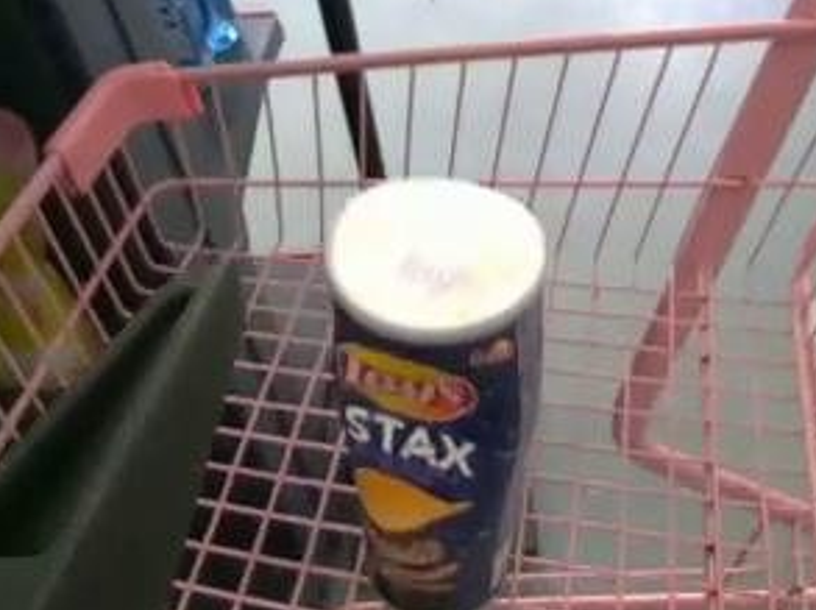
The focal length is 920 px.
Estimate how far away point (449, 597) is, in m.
0.35
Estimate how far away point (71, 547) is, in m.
0.08
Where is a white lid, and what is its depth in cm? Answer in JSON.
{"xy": [441, 246], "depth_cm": 24.6}
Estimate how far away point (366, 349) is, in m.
0.24
